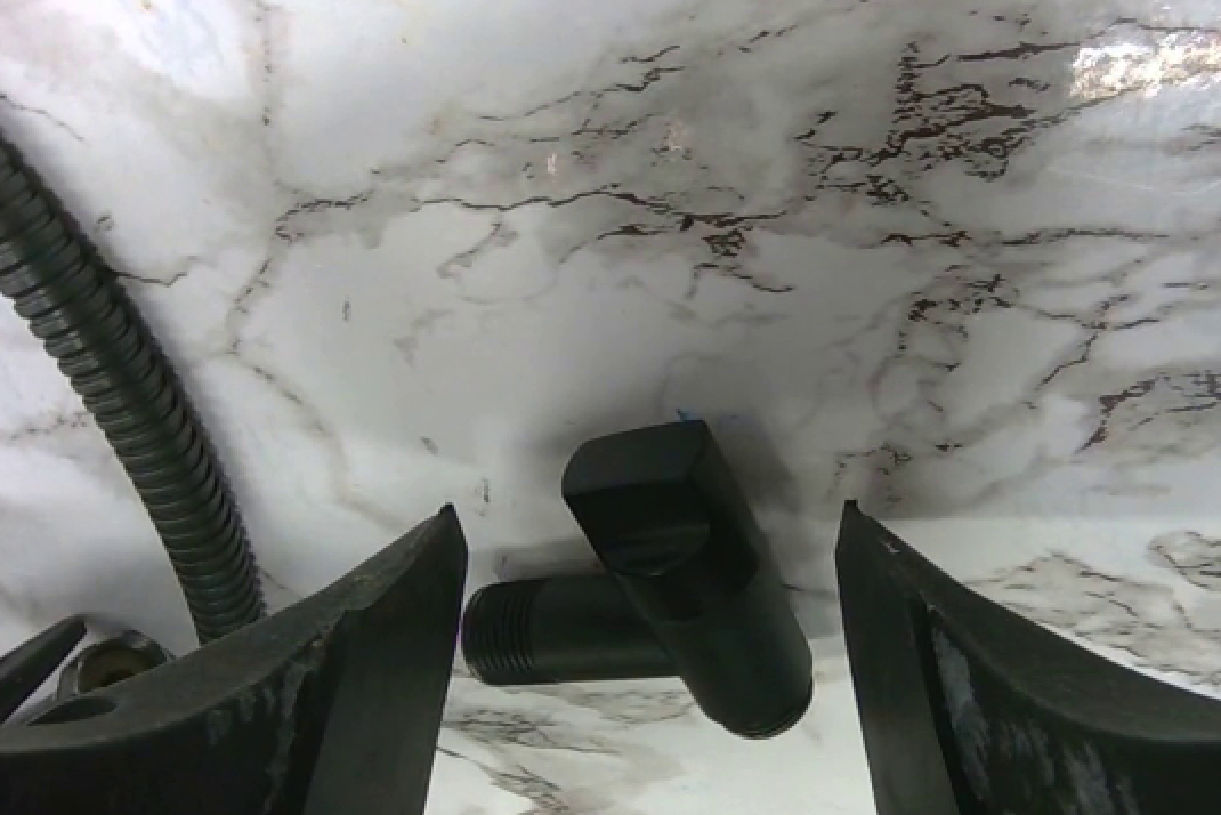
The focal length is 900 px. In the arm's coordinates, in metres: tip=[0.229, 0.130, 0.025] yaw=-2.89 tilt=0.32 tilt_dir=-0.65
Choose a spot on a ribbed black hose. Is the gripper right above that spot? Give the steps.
Ribbed black hose: at (7, 218)
Going straight down, the gripper lands at: (649, 534)
Error right in the picture ≈ -0.103 m
Error up in the picture ≈ 0.047 m
Picture right, in the arm's axes = (cos(yaw), sin(yaw)) = (cos(-2.89), sin(-2.89)) = (-0.969, -0.249)
Picture up, in the arm's axes = (-sin(yaw), cos(yaw)) = (0.249, -0.969)
Move = error right · picture right + error up · picture up = -0.103 · (-0.969, -0.249) + 0.047 · (0.249, -0.969) = (0.112, -0.020) m
Goal = tip + move = (0.229, 0.130) + (0.112, -0.020) = (0.341, 0.110) m
Length of the move = √(0.112² + (-0.020)²) = 0.114 m
Lined up (within 0.02 m)? 0.114 ≥ 0.02, so no
